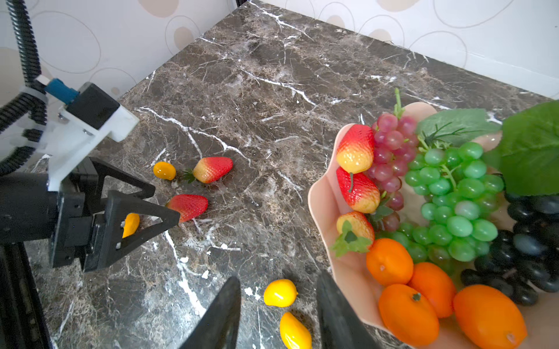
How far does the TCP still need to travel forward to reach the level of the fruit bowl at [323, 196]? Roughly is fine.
The fruit bowl at [323, 196] is 13 centimeters ahead.
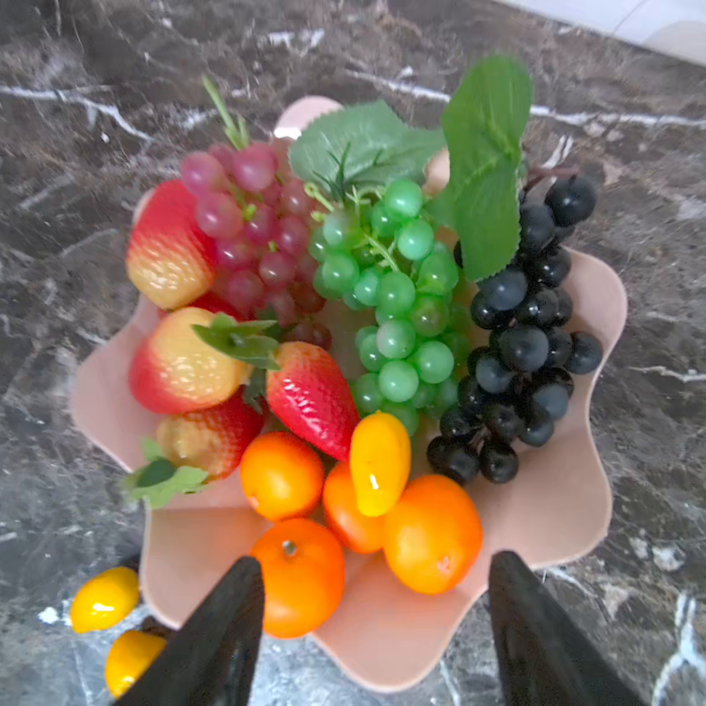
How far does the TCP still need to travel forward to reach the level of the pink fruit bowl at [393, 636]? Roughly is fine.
The pink fruit bowl at [393, 636] is 3 centimeters ahead.
